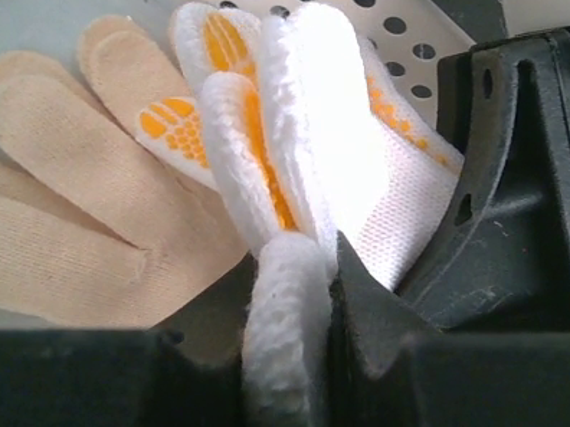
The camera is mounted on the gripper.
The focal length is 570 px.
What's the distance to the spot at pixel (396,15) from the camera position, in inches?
About 7.6 in.
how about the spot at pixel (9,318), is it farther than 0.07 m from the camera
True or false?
True.
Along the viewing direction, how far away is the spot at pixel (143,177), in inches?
Close to 8.1 in.
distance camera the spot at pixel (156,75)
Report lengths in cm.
Around 21.1 cm.
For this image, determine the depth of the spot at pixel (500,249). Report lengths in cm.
14.8 cm or so.
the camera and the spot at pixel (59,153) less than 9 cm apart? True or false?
False.
